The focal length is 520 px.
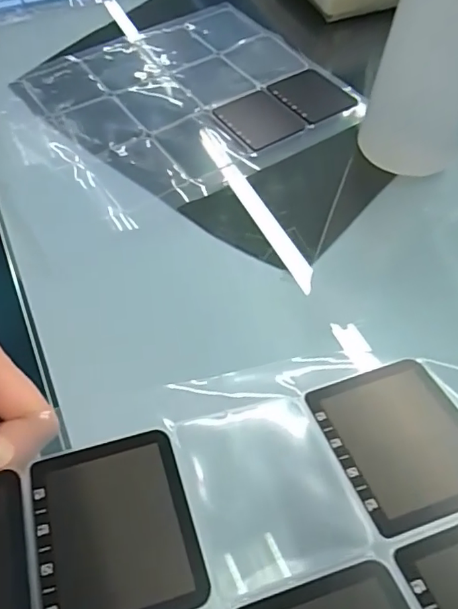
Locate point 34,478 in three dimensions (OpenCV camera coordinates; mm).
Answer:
(-67, 59, 181)

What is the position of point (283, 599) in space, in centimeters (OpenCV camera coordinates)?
(1.5, 8.7, 16.9)

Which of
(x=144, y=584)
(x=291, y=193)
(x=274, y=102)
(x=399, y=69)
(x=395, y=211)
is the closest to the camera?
(x=144, y=584)

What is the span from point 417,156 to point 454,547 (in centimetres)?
25.1

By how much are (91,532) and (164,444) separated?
37 mm

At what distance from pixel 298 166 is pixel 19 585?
29.2 centimetres

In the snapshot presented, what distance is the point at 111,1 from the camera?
1.570 ft

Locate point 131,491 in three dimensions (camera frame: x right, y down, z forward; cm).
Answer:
(-3.4, 6.3, 18.3)

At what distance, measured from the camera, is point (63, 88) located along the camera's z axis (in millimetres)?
394

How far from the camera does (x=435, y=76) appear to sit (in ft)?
1.039

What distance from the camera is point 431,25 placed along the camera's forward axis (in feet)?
0.968

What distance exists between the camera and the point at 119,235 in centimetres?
32.4

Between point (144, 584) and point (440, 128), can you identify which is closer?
point (144, 584)

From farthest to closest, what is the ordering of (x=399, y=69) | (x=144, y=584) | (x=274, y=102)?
(x=274, y=102)
(x=399, y=69)
(x=144, y=584)

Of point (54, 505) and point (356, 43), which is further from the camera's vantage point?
point (356, 43)

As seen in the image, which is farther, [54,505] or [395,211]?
[395,211]

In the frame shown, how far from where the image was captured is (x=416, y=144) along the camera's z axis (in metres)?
0.348

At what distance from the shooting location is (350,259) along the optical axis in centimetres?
48.5

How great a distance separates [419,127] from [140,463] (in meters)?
0.277

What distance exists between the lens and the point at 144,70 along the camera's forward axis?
1.333ft

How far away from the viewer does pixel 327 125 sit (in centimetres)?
38.2

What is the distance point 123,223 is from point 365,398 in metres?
0.182

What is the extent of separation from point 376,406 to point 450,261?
11.96 inches
